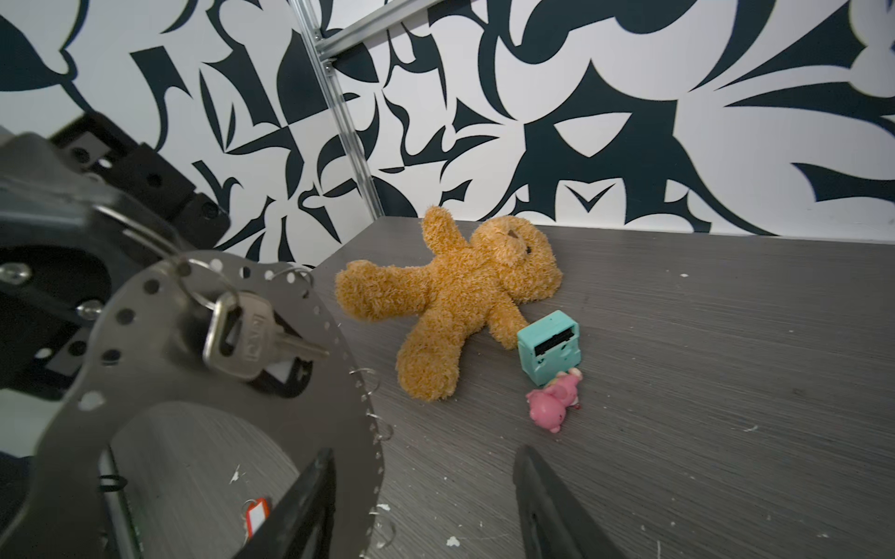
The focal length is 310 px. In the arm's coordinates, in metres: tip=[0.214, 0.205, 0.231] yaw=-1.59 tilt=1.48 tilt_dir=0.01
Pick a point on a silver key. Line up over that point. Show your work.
Silver key: at (243, 339)
Spot straight below the gripper: below the image
Error right in the image ≈ -0.042 m
Error up in the image ≈ 0.019 m
Image right, in the arm's axes = (cos(yaw), sin(yaw)) = (cos(-1.59), sin(-1.59)) = (-0.019, -1.000)
Image up, in the arm's axes = (-sin(yaw), cos(yaw)) = (1.000, -0.019)
Move = error right × image right + error up × image up = -0.042 × (-0.019, -1.000) + 0.019 × (1.000, -0.019) = (0.020, 0.042) m
Target = tip + move = (0.214, 0.205) + (0.020, 0.042) = (0.234, 0.247) m
Length of the move = √(0.020² + 0.042²) = 0.047 m
Already lined up (within 0.02 m)? 0.047 ≥ 0.02, so no
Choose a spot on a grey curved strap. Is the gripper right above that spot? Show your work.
Grey curved strap: at (155, 357)
Spot straight below the gripper: below the image
Error right in the image ≈ -0.060 m
Error up in the image ≈ 0.011 m
Image right, in the arm's axes = (cos(yaw), sin(yaw)) = (cos(-1.59), sin(-1.59)) = (-0.019, -1.000)
Image up, in the arm's axes = (-sin(yaw), cos(yaw)) = (1.000, -0.019)
Move = error right × image right + error up × image up = -0.060 × (-0.019, -1.000) + 0.011 × (1.000, -0.019) = (0.012, 0.060) m
Target = tip + move = (0.214, 0.205) + (0.012, 0.060) = (0.226, 0.265) m
Length of the move = √(0.012² + 0.060²) = 0.061 m
Lined up (within 0.02 m)? 0.061 ≥ 0.02, so no
